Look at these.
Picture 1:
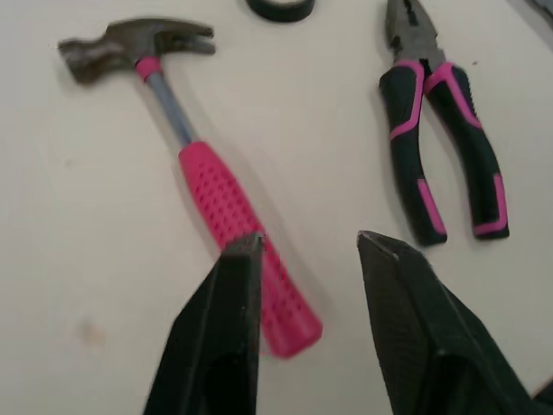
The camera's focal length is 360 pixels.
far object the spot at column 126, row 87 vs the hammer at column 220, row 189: The spot at column 126, row 87
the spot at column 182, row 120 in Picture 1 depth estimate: 179 millimetres
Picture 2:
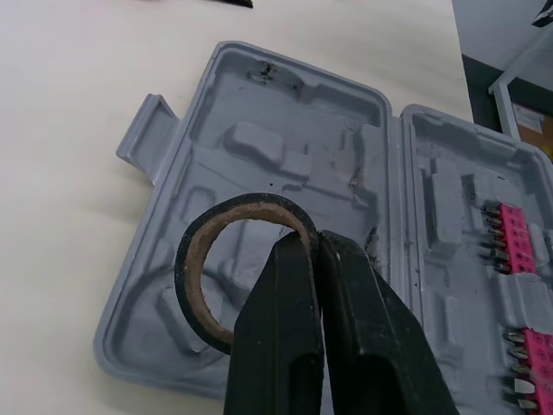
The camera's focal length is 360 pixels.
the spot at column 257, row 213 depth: 92 millimetres
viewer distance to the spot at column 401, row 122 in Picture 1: 182 millimetres
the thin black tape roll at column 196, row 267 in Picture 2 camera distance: 87 millimetres
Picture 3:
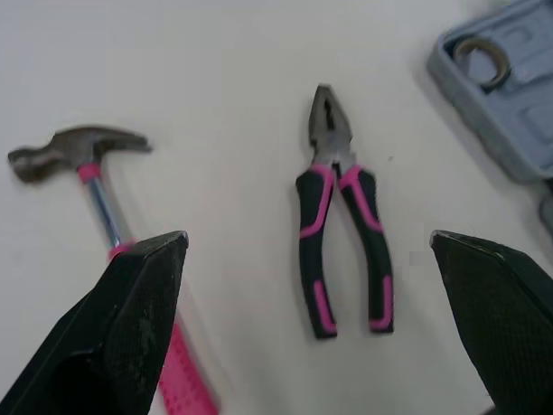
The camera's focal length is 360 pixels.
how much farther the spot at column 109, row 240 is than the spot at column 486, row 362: 125 millimetres
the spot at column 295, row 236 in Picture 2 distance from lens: 86 millimetres
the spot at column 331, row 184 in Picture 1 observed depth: 180 millimetres
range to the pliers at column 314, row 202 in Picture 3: 205 millimetres
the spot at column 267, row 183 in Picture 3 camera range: 223 millimetres
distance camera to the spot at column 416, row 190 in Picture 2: 200 millimetres
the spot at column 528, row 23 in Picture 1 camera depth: 228 millimetres
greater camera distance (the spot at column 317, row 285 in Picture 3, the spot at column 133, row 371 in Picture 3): The spot at column 317, row 285 in Picture 3
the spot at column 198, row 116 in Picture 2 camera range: 194 millimetres
